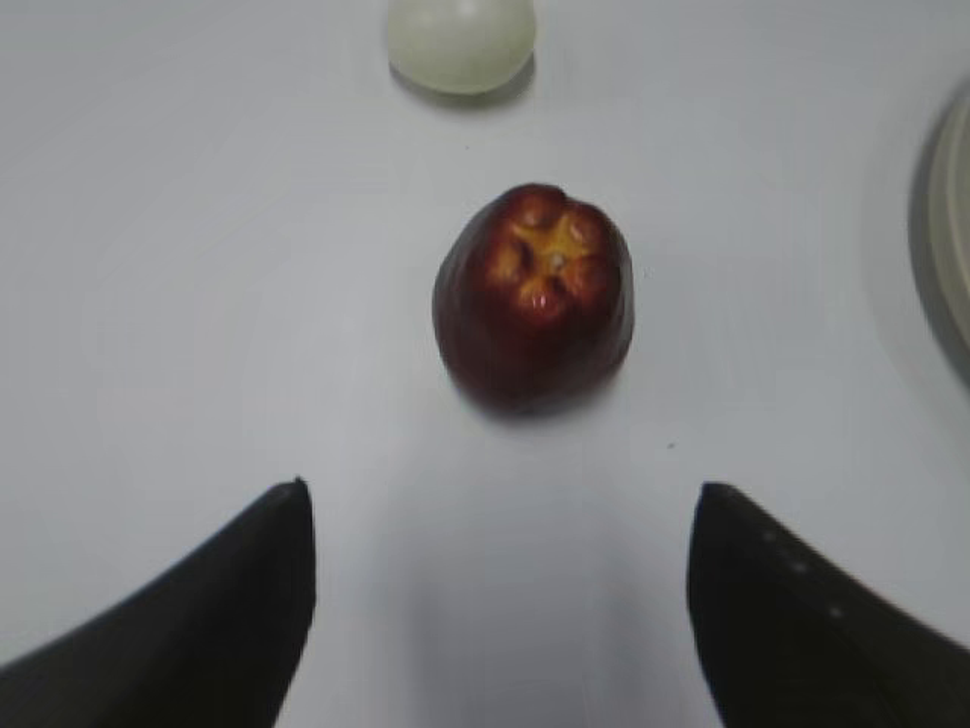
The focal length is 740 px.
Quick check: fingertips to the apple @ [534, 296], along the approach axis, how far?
Counting only the direction the gripper points, the apple @ [534, 296] is ahead of the jaw tips by 10.7 cm.
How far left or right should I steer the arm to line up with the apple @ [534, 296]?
The left/right gap between the gripper fingers and the apple @ [534, 296] measures 1.0 cm right.
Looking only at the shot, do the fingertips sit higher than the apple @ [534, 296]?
No.
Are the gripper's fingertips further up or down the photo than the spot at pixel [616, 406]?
In the photo, the gripper's fingertips appear further down.
